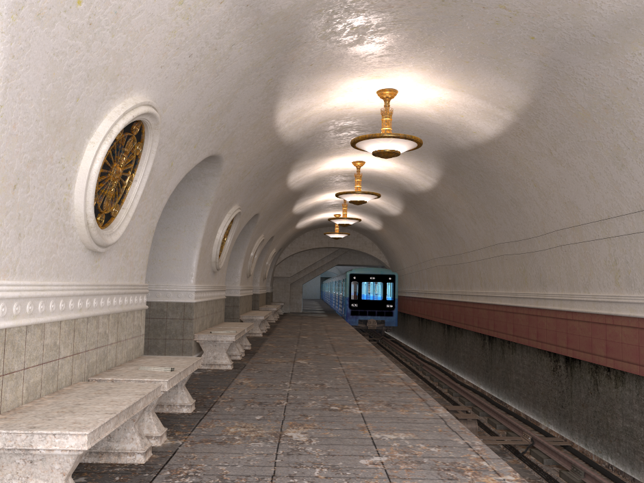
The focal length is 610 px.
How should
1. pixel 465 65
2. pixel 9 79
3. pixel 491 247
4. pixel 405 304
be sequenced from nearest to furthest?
pixel 9 79
pixel 465 65
pixel 491 247
pixel 405 304

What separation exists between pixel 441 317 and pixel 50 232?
15.1 m

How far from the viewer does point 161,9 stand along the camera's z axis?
3949 millimetres

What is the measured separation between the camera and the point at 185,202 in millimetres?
8670

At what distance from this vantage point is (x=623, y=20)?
5179 millimetres

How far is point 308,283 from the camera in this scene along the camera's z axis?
65.3 meters

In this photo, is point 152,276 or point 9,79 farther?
point 152,276

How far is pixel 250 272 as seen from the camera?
16.7m

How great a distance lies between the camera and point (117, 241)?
4.96 m

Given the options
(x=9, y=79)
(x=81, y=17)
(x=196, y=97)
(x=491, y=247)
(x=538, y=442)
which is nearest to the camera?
(x=9, y=79)

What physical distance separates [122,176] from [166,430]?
2190 mm

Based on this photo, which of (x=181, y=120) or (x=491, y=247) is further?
(x=491, y=247)

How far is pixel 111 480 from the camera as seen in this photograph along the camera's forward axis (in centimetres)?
380

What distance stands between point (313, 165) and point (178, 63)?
8.04 m

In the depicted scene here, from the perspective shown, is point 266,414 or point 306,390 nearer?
point 266,414

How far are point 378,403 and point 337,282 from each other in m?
26.3

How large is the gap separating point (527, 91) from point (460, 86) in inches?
38.8

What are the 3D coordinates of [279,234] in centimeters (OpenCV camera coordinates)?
(-145, -25, 2071)

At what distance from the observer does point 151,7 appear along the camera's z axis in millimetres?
3843

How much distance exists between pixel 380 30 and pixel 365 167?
7479 millimetres

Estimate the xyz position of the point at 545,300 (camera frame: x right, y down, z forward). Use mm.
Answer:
(3668, 970, 9975)

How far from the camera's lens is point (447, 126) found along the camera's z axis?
9575 millimetres

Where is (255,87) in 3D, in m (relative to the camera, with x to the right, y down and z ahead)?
(-0.73, -1.68, 6.63)
